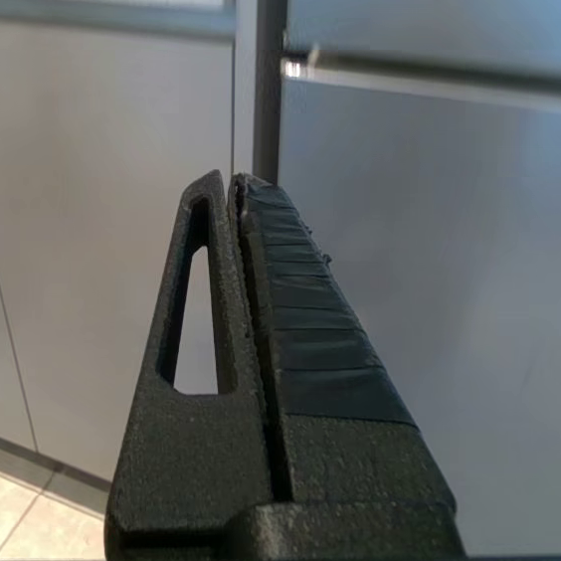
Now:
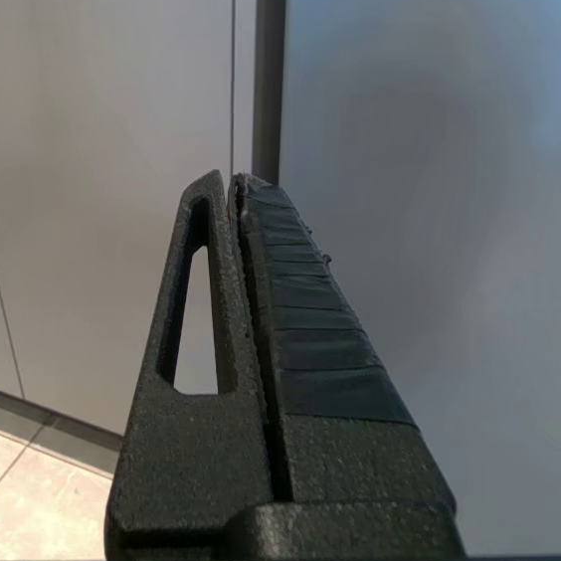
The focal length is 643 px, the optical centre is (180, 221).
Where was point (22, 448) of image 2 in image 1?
[35, 495]
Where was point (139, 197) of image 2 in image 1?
[146, 290]
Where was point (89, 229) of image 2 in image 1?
[99, 312]
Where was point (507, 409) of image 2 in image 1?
[475, 507]
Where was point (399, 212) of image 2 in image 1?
[377, 341]
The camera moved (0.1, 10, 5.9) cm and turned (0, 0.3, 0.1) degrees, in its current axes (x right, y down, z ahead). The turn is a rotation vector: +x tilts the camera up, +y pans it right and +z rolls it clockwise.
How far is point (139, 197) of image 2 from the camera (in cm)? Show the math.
In image 1: (146, 290)
Lens distortion: small
With the camera's turn undone = (146, 290) rotated by (0, -0.3, -0.1) degrees = (143, 290)
Disparity in y = 290 - 197 = 93 px
Pixels from centre = 290 - 221 = 69 px
Depth = (focal length × move down - pixels from centre × move ahead) / disparity = (643 × 10 - 69 × 5.9) / 93 = (6430 - 407.1) / 93 = 6022.9 / 93 = 64.8 cm
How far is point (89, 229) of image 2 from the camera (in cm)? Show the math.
In image 1: (99, 312)
Lens distortion: small
With the camera's turn undone = (99, 312) rotated by (0, -0.3, -0.1) degrees = (96, 312)
Disparity in y = 312 - 229 = 83 px
Pixels from centre = 312 - 221 = 91 px
Depth = (focal length × move down - pixels from centre × move ahead) / disparity = (643 × 10 - 91 × 5.9) / 83 = (6430 - 536.9) / 83 = 5893.1 / 83 = 71.0 cm
